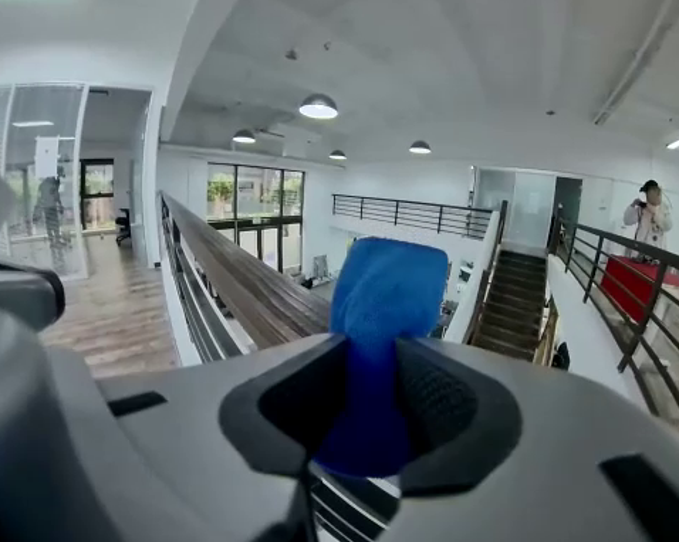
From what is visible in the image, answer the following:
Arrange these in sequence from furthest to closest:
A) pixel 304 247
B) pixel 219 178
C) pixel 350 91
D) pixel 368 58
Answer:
pixel 304 247, pixel 219 178, pixel 350 91, pixel 368 58

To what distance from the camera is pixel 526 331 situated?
329.8 cm

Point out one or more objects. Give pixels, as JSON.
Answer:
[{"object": "blue folded cloth", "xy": [382, 327]}]

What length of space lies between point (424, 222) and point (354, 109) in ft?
12.867

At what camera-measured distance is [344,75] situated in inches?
125.23

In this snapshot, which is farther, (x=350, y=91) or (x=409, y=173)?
(x=409, y=173)

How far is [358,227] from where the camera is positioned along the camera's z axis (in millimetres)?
7959

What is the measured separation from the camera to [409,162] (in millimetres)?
6101

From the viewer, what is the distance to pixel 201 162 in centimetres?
513.9

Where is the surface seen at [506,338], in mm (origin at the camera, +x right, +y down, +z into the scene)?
(3130, 1453, 3429)

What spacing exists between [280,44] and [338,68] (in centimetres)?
121.0

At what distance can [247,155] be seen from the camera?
17.900 feet

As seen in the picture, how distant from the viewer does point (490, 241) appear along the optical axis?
3.617 meters

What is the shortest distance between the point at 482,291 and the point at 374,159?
525.4 cm

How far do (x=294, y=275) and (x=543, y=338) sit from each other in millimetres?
7931

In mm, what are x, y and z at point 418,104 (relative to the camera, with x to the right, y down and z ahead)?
(1867, -4054, 4004)

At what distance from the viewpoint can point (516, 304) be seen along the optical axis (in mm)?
3686

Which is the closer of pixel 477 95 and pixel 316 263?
pixel 477 95
